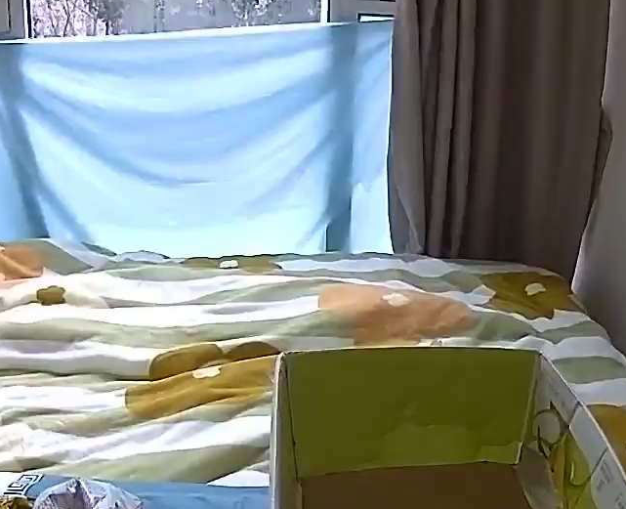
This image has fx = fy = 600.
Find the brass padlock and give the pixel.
brass padlock not found
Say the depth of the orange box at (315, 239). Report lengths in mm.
not found
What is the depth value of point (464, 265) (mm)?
1389 millimeters
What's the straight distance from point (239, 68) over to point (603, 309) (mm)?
1071 millimeters
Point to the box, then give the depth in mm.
(423, 506), 465 millimeters
